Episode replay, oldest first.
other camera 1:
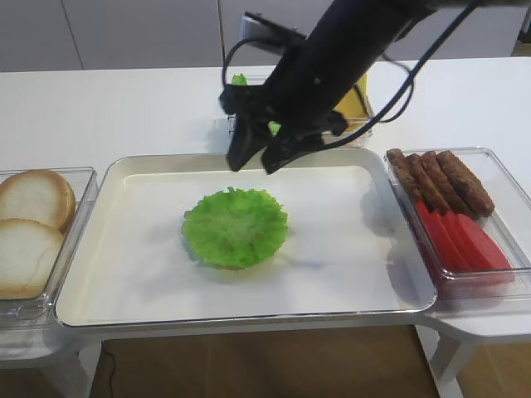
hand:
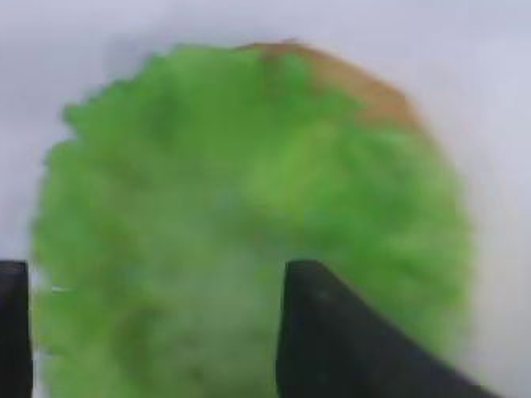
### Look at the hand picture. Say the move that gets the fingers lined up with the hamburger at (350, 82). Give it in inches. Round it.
right: 2, up: 1

